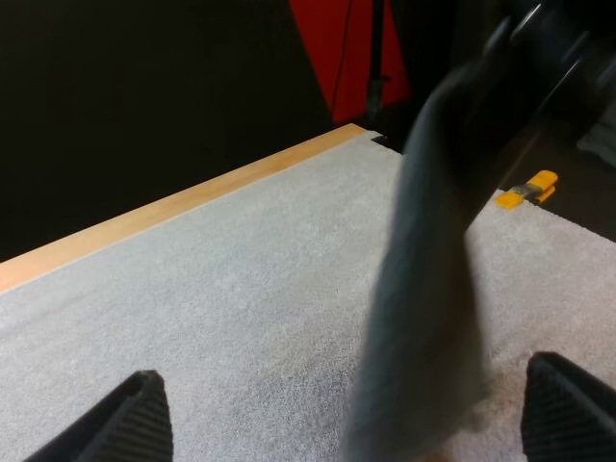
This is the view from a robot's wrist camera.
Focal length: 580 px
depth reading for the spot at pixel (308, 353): 43.2 cm
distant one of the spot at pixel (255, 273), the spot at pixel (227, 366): the spot at pixel (255, 273)
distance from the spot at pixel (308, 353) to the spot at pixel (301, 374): 2.0 cm
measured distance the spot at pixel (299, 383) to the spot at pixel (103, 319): 17.9 cm
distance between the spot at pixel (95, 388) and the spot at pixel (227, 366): 9.4 cm
